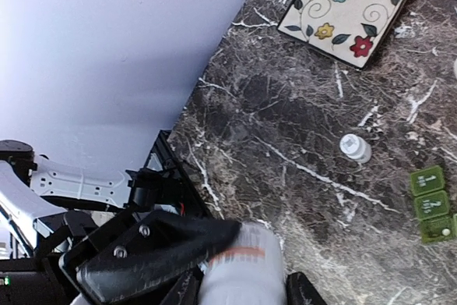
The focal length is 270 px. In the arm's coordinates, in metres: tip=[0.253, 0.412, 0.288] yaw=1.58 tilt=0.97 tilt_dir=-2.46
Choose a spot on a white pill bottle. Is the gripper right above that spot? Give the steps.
White pill bottle: pixel (243, 302)
Going straight down, the gripper lands at: (242, 284)
Error right in the picture ≈ 0.012 m
Error up in the picture ≈ -0.001 m
Picture right, in the arm's axes = (cos(yaw), sin(yaw)) = (cos(1.58), sin(1.58)) = (-0.009, 1.000)
Picture up, in the arm's axes = (-sin(yaw), cos(yaw)) = (-1.000, -0.009)
Move = error right × picture right + error up × picture up = 0.012 × (-0.009, 1.000) + (-0.001) × (-1.000, -0.009) = (0.001, 0.012) m
Target = tip + move = (0.253, 0.412) + (0.001, 0.012) = (0.254, 0.424) m
Length of the move = √(0.001² + 0.012²) = 0.012 m
Lined up (within 0.02 m)? 0.012 < 0.02, so yes
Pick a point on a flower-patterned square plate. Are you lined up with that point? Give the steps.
Flower-patterned square plate: pixel (346, 25)
Going straight down, the gripper lands at: (242, 284)
Error right in the picture ≈ -0.017 m (as if seen from straight overhead; perspective puts the point's pixel right of the landing spot)
Error up in the picture ≈ 0.313 m
Picture right, in the arm's axes = (cos(yaw), sin(yaw)) = (cos(1.58), sin(1.58)) = (-0.009, 1.000)
Picture up, in the arm's axes = (-sin(yaw), cos(yaw)) = (-1.000, -0.009)
Move = error right × picture right + error up × picture up = -0.017 × (-0.009, 1.000) + 0.313 × (-1.000, -0.009) = (-0.313, -0.020) m
Target = tip + move = (0.253, 0.412) + (-0.313, -0.020) = (-0.060, 0.392) m
Length of the move = √((-0.313)² + (-0.020)²) = 0.314 m
Lined up (within 0.02 m)? 0.314 ≥ 0.02, so no
